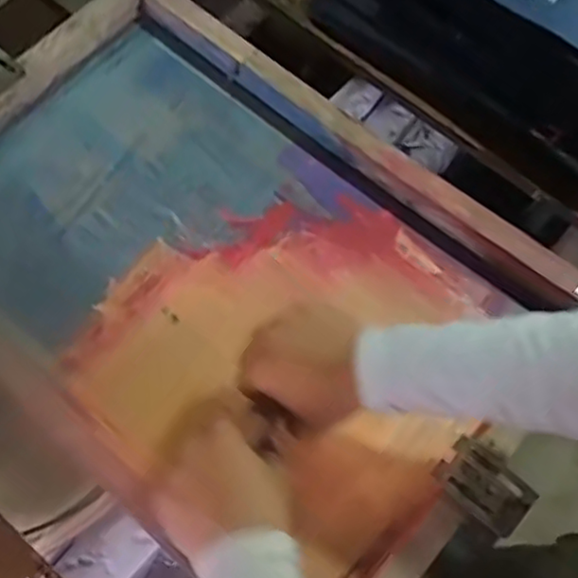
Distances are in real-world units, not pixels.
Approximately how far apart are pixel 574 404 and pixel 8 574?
0.481m

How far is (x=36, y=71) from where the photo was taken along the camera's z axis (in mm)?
715

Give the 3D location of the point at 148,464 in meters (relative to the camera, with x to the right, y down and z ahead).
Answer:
(-0.131, 0.165, 0.576)

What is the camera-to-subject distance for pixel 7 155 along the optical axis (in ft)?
2.301

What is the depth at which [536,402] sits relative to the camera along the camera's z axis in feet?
1.391

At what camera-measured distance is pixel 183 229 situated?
0.672 metres

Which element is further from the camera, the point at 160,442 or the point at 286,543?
the point at 160,442

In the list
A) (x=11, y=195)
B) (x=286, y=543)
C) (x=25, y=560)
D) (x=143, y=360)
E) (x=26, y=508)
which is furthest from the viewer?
(x=26, y=508)

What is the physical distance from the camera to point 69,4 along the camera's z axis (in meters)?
0.945

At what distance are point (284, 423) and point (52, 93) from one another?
49.2 centimetres

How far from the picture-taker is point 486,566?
752mm

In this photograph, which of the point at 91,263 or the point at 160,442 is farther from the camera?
the point at 91,263

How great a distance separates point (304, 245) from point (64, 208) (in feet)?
0.858

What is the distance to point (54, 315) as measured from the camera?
0.623m

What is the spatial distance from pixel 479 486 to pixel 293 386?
20.8 centimetres

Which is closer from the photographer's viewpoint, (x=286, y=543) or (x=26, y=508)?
(x=286, y=543)

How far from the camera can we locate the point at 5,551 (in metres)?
0.538

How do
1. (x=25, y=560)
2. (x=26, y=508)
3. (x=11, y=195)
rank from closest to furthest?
1. (x=25, y=560)
2. (x=11, y=195)
3. (x=26, y=508)

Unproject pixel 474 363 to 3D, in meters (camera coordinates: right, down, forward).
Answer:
(0.125, 0.051, 0.437)

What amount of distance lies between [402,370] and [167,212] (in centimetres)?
33.9

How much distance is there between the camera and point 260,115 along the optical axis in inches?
29.31

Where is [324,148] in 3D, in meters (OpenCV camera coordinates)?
(0.038, -0.156, 0.722)

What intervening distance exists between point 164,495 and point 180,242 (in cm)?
30.1
